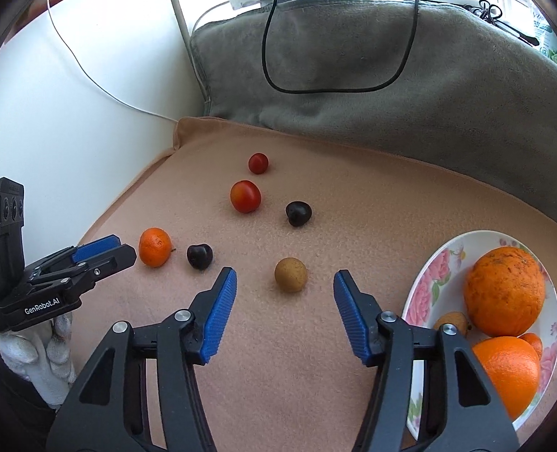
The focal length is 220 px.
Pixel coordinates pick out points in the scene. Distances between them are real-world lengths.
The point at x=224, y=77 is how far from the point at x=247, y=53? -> 7.0 centimetres
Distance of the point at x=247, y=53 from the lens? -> 23.3 centimetres
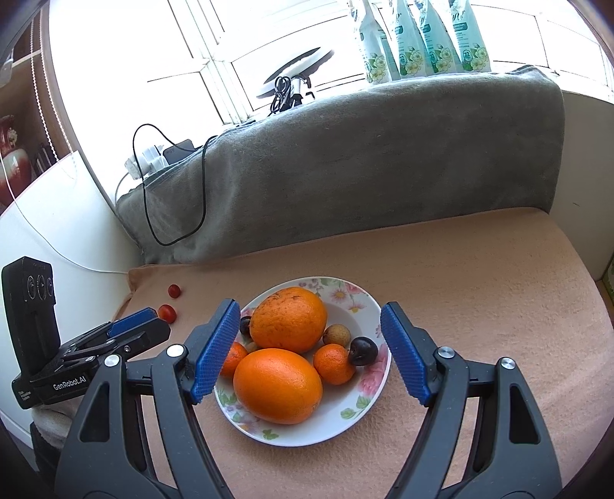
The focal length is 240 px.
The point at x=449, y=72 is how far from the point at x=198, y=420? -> 62.2 centimetres
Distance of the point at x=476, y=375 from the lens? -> 5.9 centimetres
